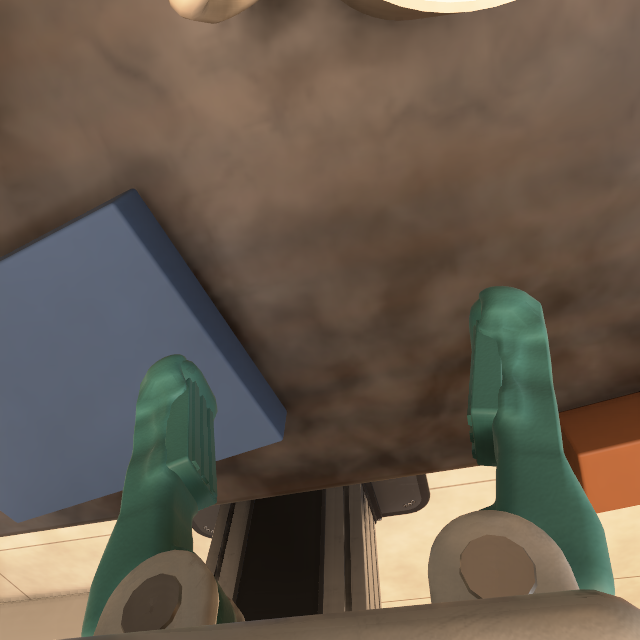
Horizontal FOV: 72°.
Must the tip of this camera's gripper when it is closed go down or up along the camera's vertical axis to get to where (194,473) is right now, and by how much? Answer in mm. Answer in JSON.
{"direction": "down", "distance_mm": 24}

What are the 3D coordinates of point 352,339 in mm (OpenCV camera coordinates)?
(19, 11, 255)

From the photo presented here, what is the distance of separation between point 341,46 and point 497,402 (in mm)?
161

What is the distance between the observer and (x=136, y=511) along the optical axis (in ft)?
0.28

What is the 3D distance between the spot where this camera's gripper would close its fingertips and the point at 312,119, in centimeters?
12.0

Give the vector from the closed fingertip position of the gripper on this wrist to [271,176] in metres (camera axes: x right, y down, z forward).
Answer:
(-0.026, -0.077, 0.084)

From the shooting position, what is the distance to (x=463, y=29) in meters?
0.17

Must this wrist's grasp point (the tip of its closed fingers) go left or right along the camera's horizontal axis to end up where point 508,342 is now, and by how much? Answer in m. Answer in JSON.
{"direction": "right", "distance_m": 0.037}

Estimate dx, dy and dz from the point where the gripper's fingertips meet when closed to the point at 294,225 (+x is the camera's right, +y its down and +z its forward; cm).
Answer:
(-1.6, -5.6, 9.7)

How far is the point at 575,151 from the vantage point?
196 millimetres

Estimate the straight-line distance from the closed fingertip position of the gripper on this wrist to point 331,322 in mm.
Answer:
127

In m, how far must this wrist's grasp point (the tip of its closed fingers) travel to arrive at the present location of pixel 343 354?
0.14

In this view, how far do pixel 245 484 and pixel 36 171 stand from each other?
240 millimetres

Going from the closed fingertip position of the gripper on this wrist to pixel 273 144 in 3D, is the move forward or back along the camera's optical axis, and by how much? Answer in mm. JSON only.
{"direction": "forward", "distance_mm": 77}

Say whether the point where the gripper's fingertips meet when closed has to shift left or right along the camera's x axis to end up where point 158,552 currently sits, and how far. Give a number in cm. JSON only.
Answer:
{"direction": "left", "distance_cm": 3.2}

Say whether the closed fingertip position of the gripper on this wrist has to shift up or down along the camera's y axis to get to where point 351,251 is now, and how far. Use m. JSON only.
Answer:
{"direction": "up", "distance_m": 0.044}

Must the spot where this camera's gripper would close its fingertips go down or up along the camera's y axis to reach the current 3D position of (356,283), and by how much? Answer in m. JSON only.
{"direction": "up", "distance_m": 0.029}

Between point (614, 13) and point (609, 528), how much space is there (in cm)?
128.9

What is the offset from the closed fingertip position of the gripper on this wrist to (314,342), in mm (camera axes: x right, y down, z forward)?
(-7, 4, 134)

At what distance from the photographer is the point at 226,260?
23.1 centimetres
